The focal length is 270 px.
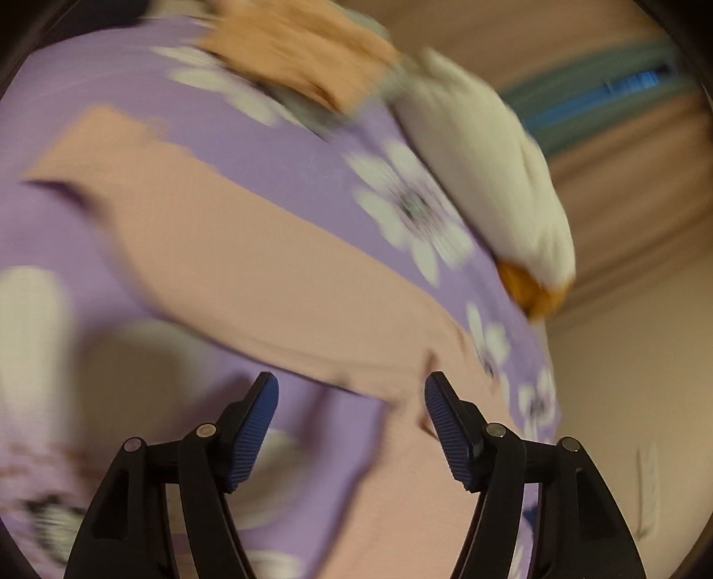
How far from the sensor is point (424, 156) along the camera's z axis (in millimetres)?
406

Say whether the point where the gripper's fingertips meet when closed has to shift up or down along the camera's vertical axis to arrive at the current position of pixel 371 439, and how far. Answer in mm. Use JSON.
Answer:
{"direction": "down", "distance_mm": 67}

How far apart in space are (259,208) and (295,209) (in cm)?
4.1

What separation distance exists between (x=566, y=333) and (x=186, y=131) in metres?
1.779

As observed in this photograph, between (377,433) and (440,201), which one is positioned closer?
(377,433)

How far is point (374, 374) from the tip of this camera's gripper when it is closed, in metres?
0.095

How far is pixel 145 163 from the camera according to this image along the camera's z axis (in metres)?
0.130

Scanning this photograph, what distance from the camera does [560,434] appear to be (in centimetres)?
89.0

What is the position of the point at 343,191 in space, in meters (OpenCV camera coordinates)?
(-0.014, -0.134, 0.303)

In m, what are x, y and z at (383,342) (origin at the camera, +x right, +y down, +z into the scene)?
(0.025, 0.033, 0.246)

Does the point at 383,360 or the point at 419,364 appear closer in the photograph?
the point at 383,360

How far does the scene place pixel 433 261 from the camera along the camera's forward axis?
1.336 ft

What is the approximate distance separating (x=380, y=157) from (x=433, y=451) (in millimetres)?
407

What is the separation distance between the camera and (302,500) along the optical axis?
13.1cm

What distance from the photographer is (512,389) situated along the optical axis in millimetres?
507

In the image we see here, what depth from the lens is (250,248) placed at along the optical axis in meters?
0.179

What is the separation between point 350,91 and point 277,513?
1.437 feet

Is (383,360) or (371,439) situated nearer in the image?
(371,439)

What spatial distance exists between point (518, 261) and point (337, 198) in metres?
0.370

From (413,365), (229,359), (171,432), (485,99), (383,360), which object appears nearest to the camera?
(171,432)

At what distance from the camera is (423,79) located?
1.098 feet

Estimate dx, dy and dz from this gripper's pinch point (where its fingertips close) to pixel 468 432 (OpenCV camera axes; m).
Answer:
(0.036, 0.005, -0.056)

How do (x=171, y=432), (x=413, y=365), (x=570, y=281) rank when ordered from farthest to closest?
(x=570, y=281) > (x=413, y=365) > (x=171, y=432)

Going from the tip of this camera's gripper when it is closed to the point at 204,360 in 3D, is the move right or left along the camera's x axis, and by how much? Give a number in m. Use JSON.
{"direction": "left", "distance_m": 0.080}

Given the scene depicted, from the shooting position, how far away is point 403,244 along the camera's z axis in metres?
0.356

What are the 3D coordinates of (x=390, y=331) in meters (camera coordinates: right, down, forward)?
(0.034, 0.025, 0.262)
